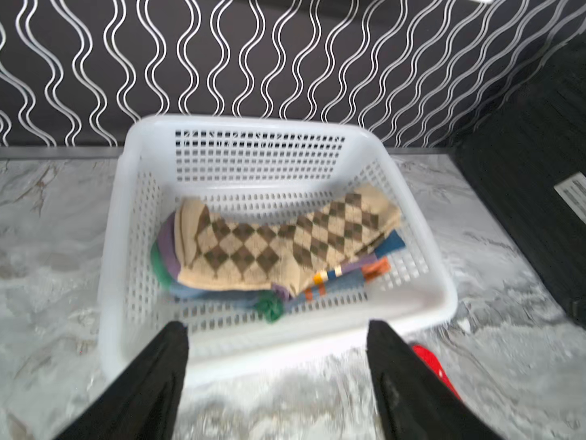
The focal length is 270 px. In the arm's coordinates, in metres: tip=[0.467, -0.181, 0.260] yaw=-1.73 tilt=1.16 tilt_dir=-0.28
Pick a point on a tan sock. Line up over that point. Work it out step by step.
Tan sock: pixel (275, 244)
Spot straight below the gripper: (216, 391)
Gap right in the picture ≈ 0.047 m
Gap up in the picture ≈ 0.134 m
Picture right, in the arm's axes = (cos(yaw), sin(yaw)) = (cos(-1.73), sin(-1.73)) = (-0.159, -0.987)
Picture up, in the arm's axes = (-sin(yaw), cos(yaw)) = (0.987, -0.159)
Move = gap right × picture right + gap up × picture up = 0.047 × (-0.159, -0.987) + 0.134 × (0.987, -0.159) = (0.125, -0.068) m
Target = tip + move = (0.467, -0.181) + (0.125, -0.068) = (0.592, -0.249) m
Length of the move = √(0.125² + (-0.068)²) = 0.142 m
Lined up before the move (within 0.02 m)? 0.142 ≥ 0.02, so no
